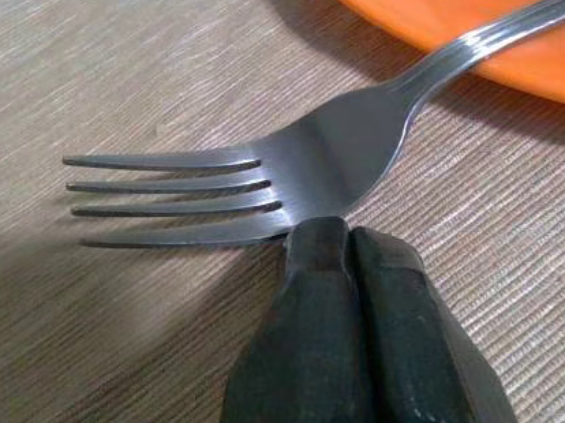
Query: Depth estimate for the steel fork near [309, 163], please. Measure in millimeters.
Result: 117 mm.
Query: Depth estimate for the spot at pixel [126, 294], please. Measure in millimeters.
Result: 111 mm.
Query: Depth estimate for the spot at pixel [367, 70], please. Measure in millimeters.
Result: 132 mm.
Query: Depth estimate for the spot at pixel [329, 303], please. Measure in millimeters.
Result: 68 mm.
